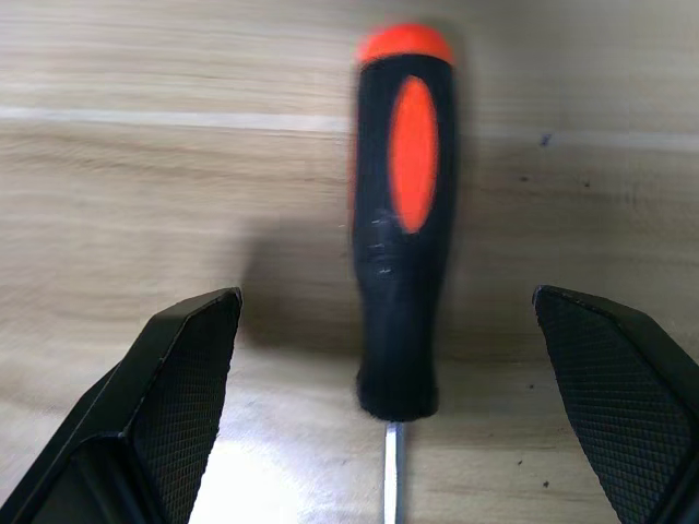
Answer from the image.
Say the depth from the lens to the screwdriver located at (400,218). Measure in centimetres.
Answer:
~9.6 cm
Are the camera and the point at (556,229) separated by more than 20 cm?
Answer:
no
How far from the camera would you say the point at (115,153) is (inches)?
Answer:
~4.5 in
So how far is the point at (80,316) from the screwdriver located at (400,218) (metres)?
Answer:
~0.084 m
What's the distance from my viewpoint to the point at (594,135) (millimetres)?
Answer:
~114 mm
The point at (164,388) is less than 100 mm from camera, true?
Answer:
yes
